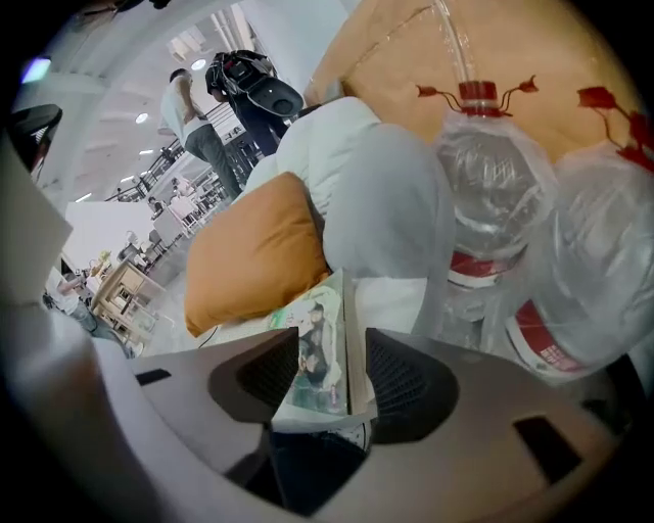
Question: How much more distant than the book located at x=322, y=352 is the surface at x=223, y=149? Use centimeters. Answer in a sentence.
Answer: I'd say 94.6 centimeters.

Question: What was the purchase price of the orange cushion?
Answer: The photo cannot show its price.

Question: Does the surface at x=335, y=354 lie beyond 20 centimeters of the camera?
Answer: No.

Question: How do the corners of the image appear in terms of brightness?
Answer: Dark, nearly black

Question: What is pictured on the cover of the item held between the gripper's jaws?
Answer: A person in dark clothing

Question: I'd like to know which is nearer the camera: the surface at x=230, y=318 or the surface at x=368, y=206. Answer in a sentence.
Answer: It looks like the surface at x=368, y=206 is nearer.

